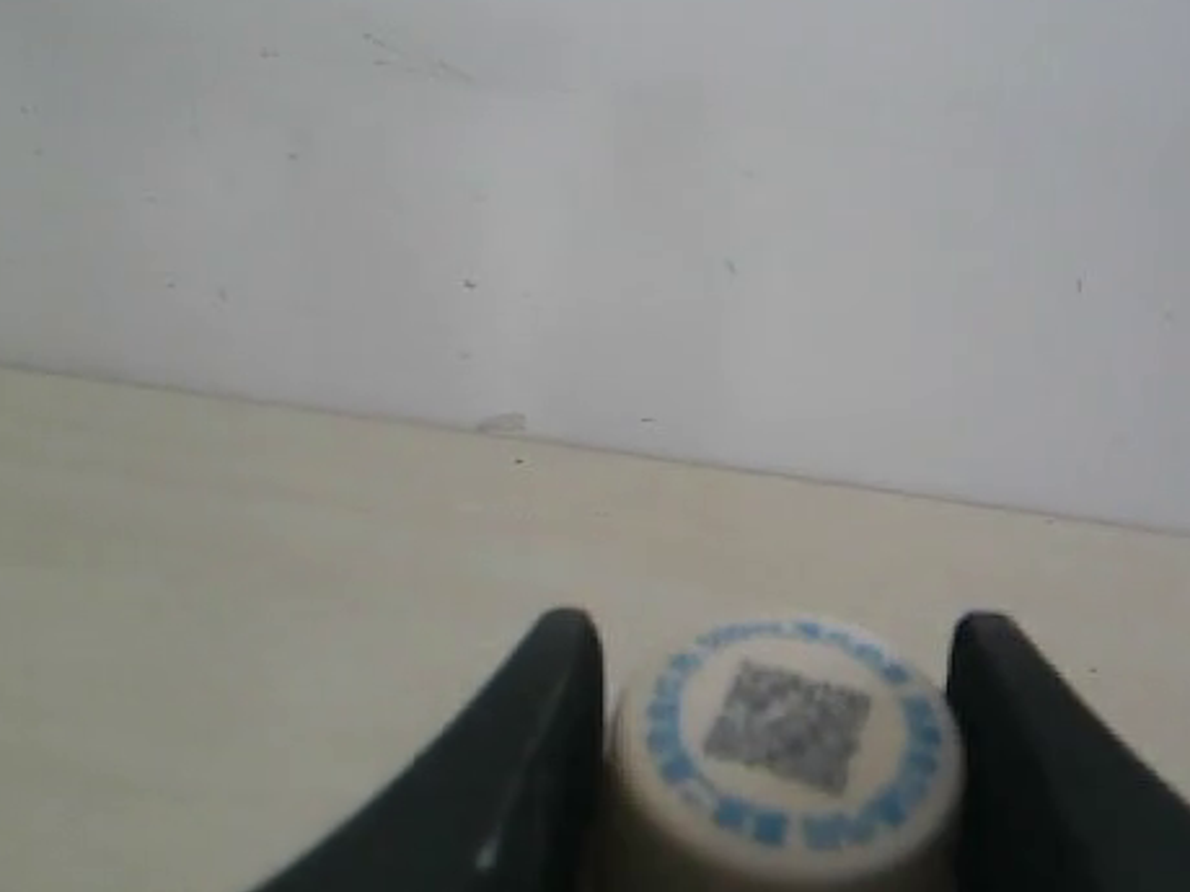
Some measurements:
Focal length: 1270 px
[request] What's the actual width across the blue-ringed QR code in cm?
[reply] Best guess: 1.1 centimetres.
[request] How much distance separates the camera from the blue-ringed QR code in cm?
[reply] It's 10.3 centimetres away.
[request] Camera-to-white cap at (772, 870) range in cm?
[reply] Estimated at 9.2 centimetres.
